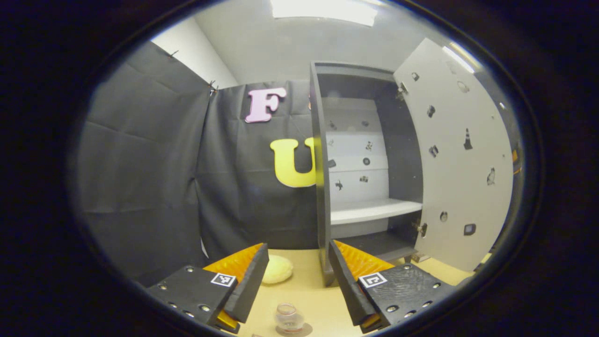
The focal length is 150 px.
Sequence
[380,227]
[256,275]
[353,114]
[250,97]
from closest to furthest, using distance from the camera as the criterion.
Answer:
[256,275], [380,227], [353,114], [250,97]

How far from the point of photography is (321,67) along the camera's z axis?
18.13 inches

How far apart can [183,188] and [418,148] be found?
1.149 metres

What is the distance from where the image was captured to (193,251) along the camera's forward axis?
60.2 cm

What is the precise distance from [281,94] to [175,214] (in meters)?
1.123

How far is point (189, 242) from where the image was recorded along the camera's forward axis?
60.2 cm

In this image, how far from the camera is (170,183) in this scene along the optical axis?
0.579 m

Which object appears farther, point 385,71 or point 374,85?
point 374,85

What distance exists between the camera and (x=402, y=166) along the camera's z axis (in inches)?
21.67

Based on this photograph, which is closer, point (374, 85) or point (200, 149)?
point (374, 85)

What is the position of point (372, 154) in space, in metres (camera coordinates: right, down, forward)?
(0.377, -0.098, 0.698)

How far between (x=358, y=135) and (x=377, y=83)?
325 mm

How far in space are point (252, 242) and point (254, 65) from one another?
105.68 inches

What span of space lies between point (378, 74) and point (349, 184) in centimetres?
60.6

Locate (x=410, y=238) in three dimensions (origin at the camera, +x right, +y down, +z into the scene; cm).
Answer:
(46.2, 31.9, 42.9)

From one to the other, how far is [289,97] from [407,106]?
2.611 feet

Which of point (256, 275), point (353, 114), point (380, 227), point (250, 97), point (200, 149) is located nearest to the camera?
point (256, 275)

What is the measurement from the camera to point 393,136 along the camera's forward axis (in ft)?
1.966

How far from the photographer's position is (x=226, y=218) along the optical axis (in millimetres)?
790

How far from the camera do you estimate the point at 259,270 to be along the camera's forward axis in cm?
10.1

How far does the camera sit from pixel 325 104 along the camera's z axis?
73.9cm

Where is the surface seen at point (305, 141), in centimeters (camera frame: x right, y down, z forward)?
(4.2, -20.0, 87.4)
